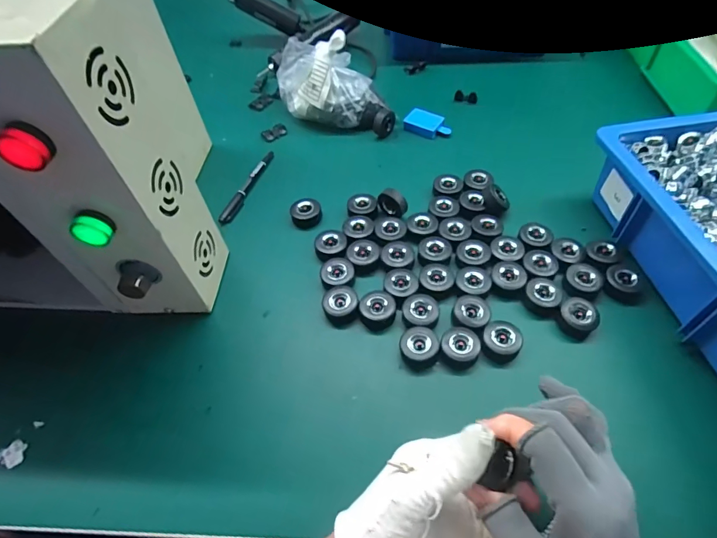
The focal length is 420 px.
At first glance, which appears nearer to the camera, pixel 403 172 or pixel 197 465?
pixel 197 465

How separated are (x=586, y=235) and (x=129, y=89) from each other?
0.48m

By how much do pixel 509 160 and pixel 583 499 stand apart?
448 millimetres

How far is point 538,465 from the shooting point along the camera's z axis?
243mm

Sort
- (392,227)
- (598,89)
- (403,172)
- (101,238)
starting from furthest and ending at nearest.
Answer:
1. (598,89)
2. (403,172)
3. (392,227)
4. (101,238)

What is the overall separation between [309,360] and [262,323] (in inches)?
2.55

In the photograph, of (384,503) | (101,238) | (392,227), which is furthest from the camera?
(392,227)

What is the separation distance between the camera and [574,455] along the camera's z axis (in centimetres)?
24.4

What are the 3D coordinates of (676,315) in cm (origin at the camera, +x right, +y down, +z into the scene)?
(31.0, 4.5, 39.3)

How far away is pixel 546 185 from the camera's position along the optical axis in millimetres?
539

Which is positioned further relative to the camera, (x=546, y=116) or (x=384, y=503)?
(x=546, y=116)

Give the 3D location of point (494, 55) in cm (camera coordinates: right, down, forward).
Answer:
(24.1, -37.8, 72.9)

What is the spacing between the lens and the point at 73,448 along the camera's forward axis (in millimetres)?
375

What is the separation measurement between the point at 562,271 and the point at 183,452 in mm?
407

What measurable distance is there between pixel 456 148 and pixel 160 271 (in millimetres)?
416

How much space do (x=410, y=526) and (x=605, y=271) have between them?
13.01 inches

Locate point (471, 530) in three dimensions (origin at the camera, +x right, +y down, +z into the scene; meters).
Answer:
(0.081, 0.186, 0.294)

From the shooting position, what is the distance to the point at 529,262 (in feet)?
1.46

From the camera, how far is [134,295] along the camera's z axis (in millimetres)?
382

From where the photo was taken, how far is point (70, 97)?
0.26 meters

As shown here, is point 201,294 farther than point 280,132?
No

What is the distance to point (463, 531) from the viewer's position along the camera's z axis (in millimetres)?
290

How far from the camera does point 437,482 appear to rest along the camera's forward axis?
0.25 metres
